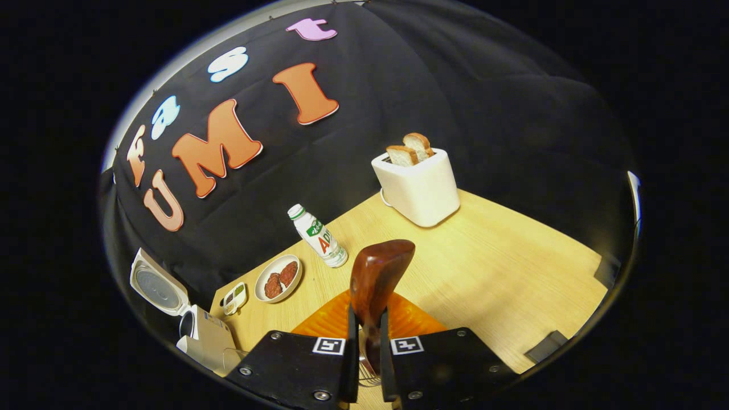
### Which is closer: point column 490, row 141, point column 479, row 320?
point column 479, row 320

### Which is closer: point column 345, row 296, point column 281, row 191?
point column 345, row 296

### Which is closer: point column 365, row 208, point column 423, row 205?
point column 423, row 205

### What depth would a depth sensor at the camera report for point column 365, row 141?
approx. 661 mm

